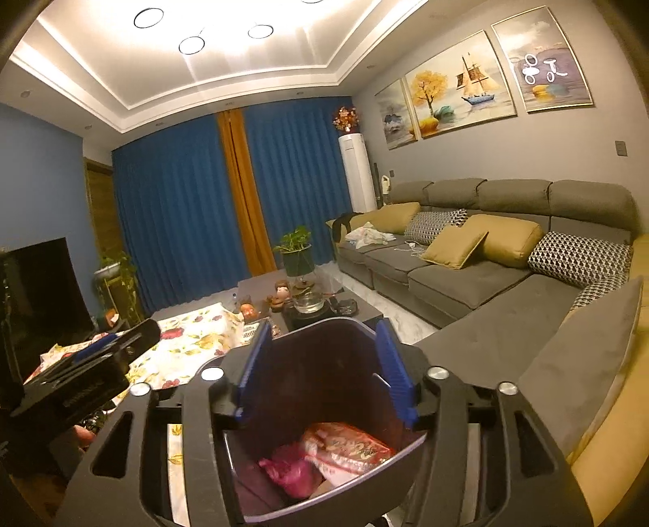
Question: whats closer to the camera the spot at (168, 140) or the spot at (301, 118)
A: the spot at (168, 140)
B: the spot at (301, 118)
Answer: A

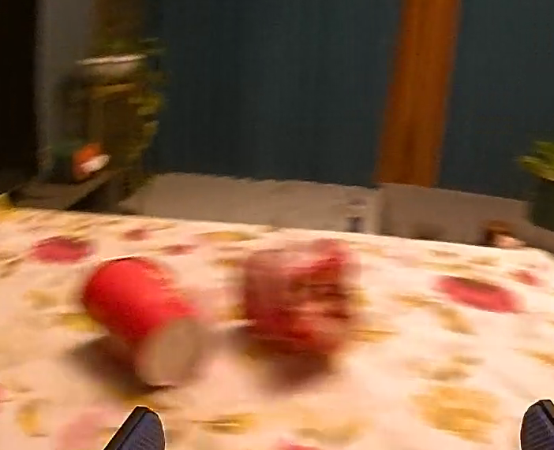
Question: whats closer to the camera the spot at (288, 206) or the spot at (395, 202)
A: the spot at (288, 206)
B: the spot at (395, 202)
Answer: B

